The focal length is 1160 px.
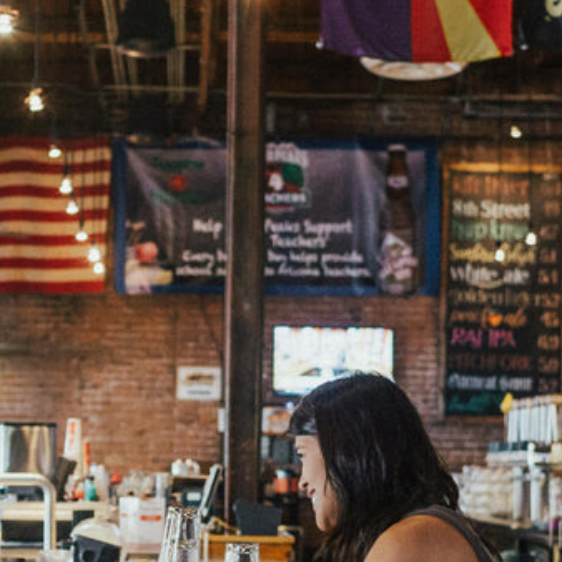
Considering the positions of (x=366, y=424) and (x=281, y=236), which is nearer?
(x=366, y=424)

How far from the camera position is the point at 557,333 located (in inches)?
447

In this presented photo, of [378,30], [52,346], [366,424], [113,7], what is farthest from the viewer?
[52,346]

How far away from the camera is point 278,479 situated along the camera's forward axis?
1020 centimetres

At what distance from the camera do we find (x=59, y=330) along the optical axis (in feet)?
36.8

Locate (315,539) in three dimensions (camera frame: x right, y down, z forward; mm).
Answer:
(304, 2269, 10056)

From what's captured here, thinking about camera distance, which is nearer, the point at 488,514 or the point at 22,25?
the point at 488,514

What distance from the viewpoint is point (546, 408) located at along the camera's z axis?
7.96m

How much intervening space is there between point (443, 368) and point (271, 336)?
1.68 meters

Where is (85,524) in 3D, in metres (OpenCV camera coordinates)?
(-0.66, 0.83, 3.85)

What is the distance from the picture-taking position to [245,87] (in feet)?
18.7

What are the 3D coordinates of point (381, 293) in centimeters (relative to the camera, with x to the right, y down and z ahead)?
(92, 12, 1086)

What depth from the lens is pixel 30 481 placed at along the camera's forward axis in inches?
127

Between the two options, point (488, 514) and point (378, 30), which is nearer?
point (378, 30)

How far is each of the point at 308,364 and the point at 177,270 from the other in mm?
1593

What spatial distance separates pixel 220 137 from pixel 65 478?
5187 millimetres

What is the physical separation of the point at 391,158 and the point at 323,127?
35.2 inches

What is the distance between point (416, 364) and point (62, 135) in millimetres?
4117

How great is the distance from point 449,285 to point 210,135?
272cm

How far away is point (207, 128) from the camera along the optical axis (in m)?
11.4

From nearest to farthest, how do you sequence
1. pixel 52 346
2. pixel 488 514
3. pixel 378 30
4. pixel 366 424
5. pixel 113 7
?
pixel 366 424, pixel 378 30, pixel 488 514, pixel 113 7, pixel 52 346

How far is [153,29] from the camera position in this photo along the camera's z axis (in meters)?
7.38

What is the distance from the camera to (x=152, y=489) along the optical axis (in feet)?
22.5
